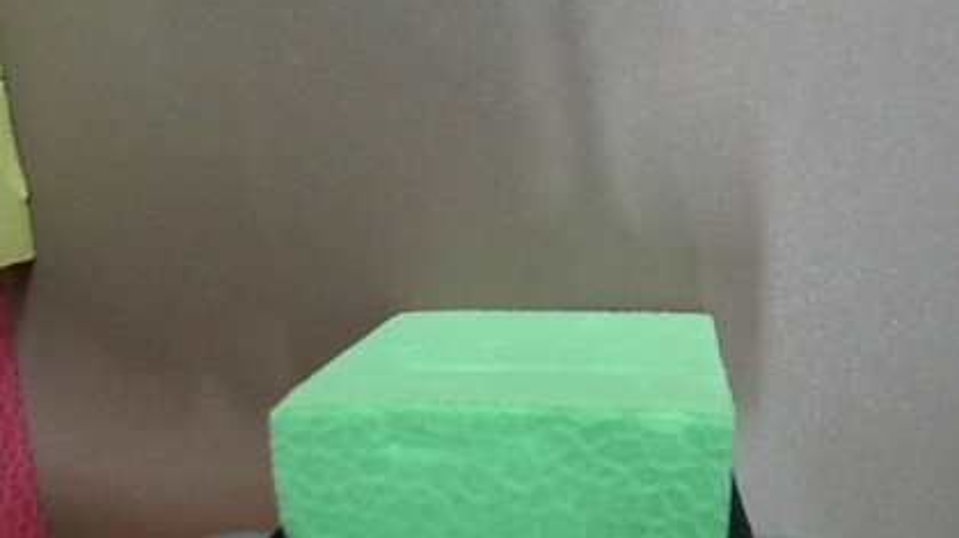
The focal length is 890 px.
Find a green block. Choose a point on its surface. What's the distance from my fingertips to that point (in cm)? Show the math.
Where the fingertips would meet: pixel (537, 519), depth ≈ 16.4 cm
Green block: pixel (502, 481), depth ≈ 10.8 cm
Forward = object depth - fingertip depth = 10.8 - 16.4 = -5.6 cm
Right of the fingertips ≈ -0.1 cm
Down from the fingertips ≈ -2.6 cm
Straight-line distance = √(forward² + right² + down²) = √((-5.6)² + (-0.1)² + (-2.6)²) = 6.2 cm
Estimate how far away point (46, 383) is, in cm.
17.3
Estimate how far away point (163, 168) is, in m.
0.17
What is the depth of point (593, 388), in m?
0.12
